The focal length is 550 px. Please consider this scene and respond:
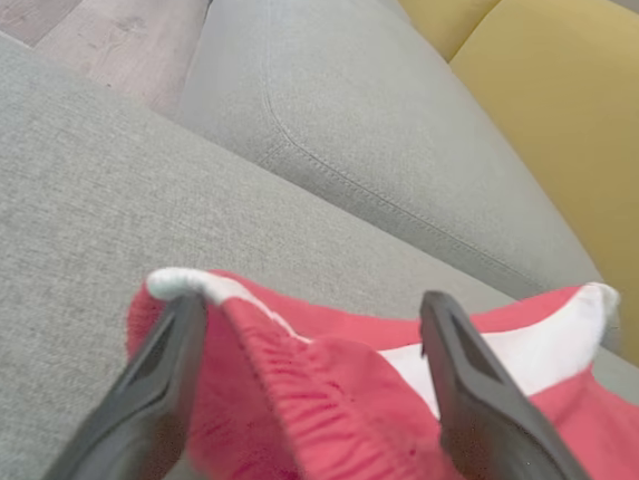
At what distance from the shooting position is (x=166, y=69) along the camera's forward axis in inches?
49.74

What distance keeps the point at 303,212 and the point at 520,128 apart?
3.164ft

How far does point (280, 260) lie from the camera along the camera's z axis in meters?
0.236

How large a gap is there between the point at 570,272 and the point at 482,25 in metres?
1.057

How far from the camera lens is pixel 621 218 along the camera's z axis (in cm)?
82.6

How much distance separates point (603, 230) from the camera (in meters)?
0.843

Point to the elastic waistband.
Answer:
(311, 443)

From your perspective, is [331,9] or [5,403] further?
[331,9]

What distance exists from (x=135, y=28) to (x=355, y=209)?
107.2 cm

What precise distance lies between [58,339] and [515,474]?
12.1cm

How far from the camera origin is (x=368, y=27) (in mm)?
935

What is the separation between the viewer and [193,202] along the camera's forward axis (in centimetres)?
23.4

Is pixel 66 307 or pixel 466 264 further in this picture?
pixel 466 264

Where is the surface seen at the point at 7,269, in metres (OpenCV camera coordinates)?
(-0.088, 0.008, 0.151)

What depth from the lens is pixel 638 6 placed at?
4.871 ft

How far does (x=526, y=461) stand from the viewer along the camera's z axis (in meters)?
0.071

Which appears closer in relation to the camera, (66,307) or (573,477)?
(573,477)

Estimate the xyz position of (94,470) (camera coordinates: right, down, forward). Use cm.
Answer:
(-2.9, 2.9, 6.7)
